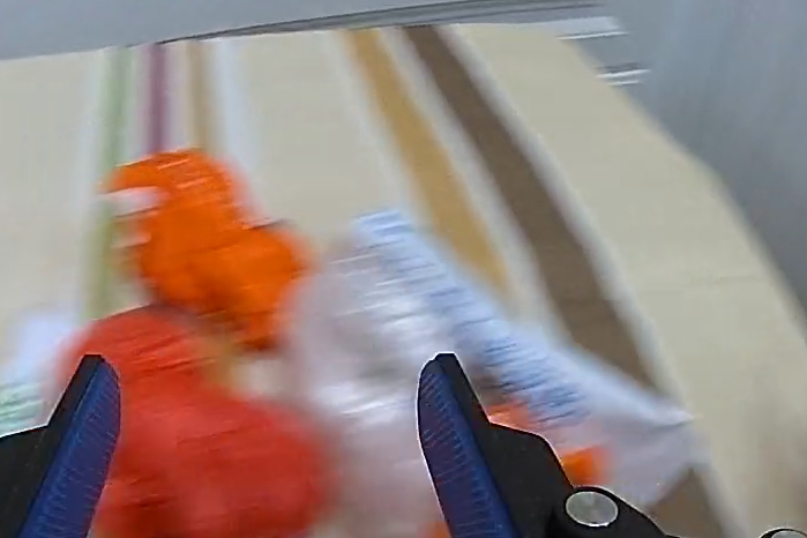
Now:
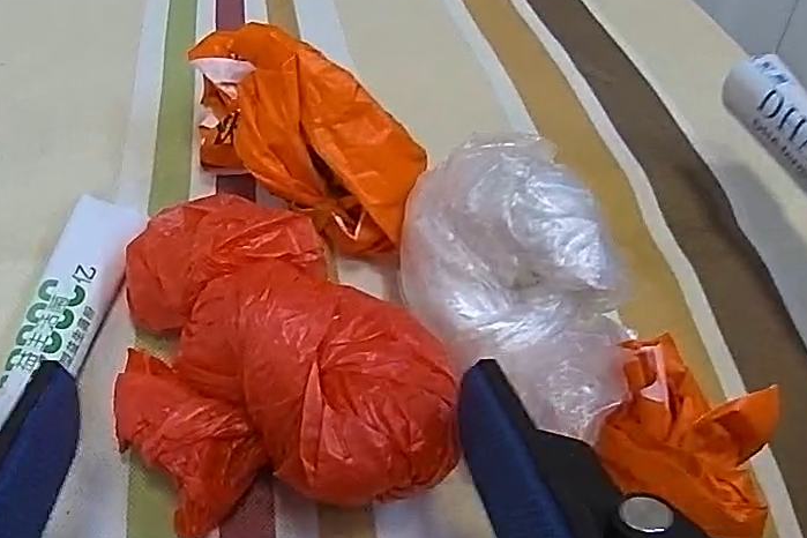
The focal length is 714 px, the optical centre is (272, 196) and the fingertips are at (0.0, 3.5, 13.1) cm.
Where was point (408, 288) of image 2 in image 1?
[292, 382]
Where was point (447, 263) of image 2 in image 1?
[323, 359]
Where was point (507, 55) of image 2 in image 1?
[407, 145]
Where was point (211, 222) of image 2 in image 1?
[130, 333]
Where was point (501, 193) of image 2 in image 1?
[363, 297]
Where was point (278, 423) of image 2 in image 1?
[179, 496]
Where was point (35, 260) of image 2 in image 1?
out of view
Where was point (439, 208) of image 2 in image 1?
[314, 312]
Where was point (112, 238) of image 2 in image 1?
[53, 347]
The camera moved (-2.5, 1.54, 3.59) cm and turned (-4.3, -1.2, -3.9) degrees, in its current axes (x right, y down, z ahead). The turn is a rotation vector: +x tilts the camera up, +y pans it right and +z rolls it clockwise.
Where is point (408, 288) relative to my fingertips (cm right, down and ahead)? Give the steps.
In image 1: (292, 382)
Lens distortion: small
Corrected for the turn = (292, 382) rotated by (4.3, 1.2, 3.9) degrees = (296, 327)
Shift in x = 296 - 408 = -112 px
Pixels from centre = 296 - 272 = 24 px
Depth = (focal length × move right - pixels from centre × move ahead) / shift = (714 × (-2.5) - 24 × 3.59) / (-112) = (-1785 - 86.16) / (-112) = -1871.16 / (-112) = 16.7 cm
Right of the camera = (x - centre x) × depth / focal length = (408 - 272) × 16.7 / 714 = 3.2 cm
Down from the camera = (y - centre y) × depth / focal length = (288 - 196) × 16.7 / 714 = 2.2 cm
Offset = (right, down, depth) - fingertips = (3.2, 2.2, 16.7) - (0.0, 3.5, 13.1) = (3.2, -1.3, 3.6) cm
Between the fingers? no
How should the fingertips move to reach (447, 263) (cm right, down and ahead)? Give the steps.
In image 1: (323, 359)
Lens distortion: small
Corrected for the turn = (323, 359) rotated by (4.3, 1.2, 3.9) degrees = (328, 307)
Shift in x = 328 - 447 = -119 px
Pixels from centre = 328 - 272 = 56 px
Depth = (focal length × move right - pixels from centre × move ahead) / shift = (714 × (-2.5) - 56 × 3.59) / (-119) = (-1785 - 201.04) / (-119) = -1986.04 / (-119) = 16.7 cm
Right of the camera = (x - centre x) × depth / focal length = (447 - 272) × 16.7 / 714 = 4.1 cm
Down from the camera = (y - centre y) × depth / focal length = (263 - 196) × 16.7 / 714 = 1.6 cm
Offset = (right, down, depth) - fingertips = (4.1, 1.6, 16.7) - (0.0, 3.5, 13.1) = (4.1, -1.9, 3.6) cm
Between the fingers? no
